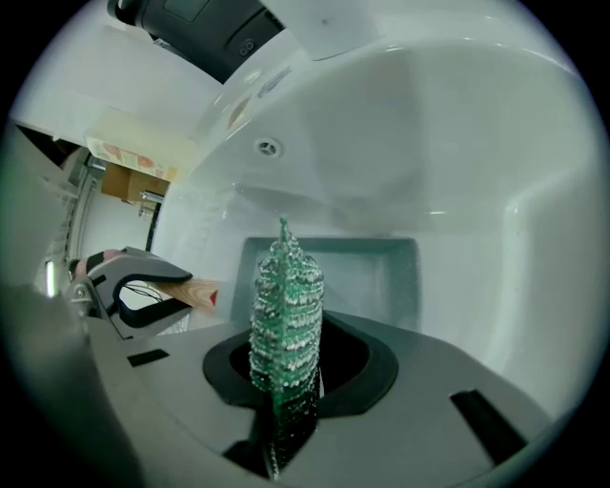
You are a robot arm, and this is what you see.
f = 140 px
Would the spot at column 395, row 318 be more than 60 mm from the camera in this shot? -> Yes
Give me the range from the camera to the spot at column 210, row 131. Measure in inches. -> 6.4 in
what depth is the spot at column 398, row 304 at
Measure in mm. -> 131 mm
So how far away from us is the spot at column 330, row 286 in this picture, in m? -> 0.168 m
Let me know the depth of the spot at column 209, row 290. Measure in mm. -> 149 mm
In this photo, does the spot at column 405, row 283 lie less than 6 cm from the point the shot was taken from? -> No
